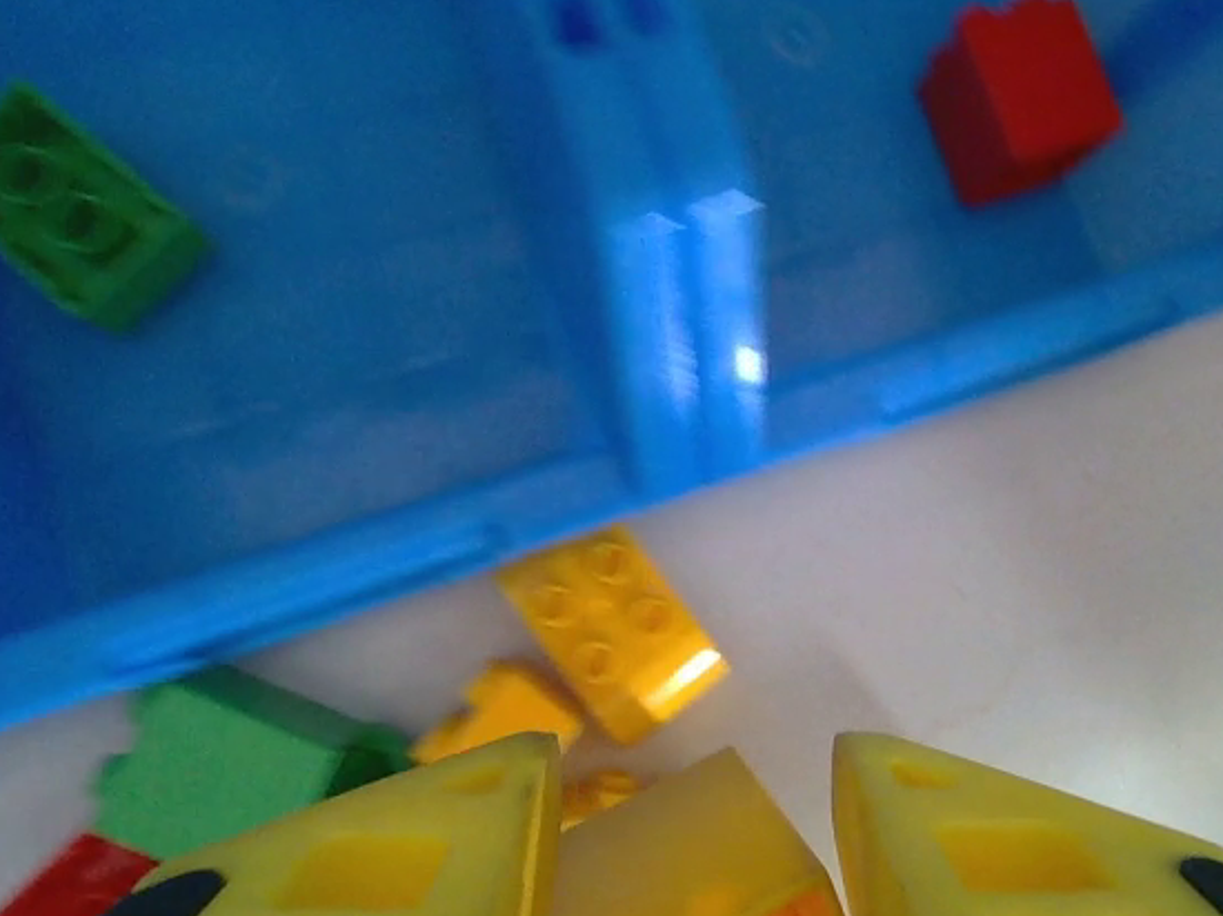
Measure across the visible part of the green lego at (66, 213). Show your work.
Real size: about 3.2 cm
Opposite edges: (20, 269), (114, 157)
Apparent size = sqrt((114 - 20)^2 + (269 - 157)^2) = 146 px
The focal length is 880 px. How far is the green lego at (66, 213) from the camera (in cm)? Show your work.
Depth = focal length * real size / apparent size = 880 * 3.2 / 146 = 19.3 cm
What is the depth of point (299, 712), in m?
0.194
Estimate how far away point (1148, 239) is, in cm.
22.7
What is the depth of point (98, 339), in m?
0.210
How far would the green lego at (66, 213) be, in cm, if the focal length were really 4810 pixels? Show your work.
Depth = focal length * real size / apparent size = 4810 * 3.2 / 146 = 105.4 cm
